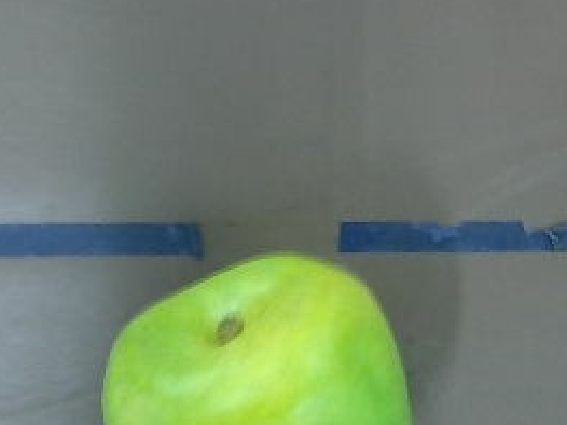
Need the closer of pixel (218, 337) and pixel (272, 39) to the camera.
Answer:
I'd say pixel (218, 337).
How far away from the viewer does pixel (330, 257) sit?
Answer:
I'd say 12.5 inches.
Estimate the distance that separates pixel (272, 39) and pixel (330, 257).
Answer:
Around 2.8 inches, point to point.
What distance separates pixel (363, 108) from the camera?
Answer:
12.3 inches, roughly.
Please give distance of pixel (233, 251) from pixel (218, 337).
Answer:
2.4 inches
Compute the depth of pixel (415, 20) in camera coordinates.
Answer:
Somewhere near 12.1 inches.
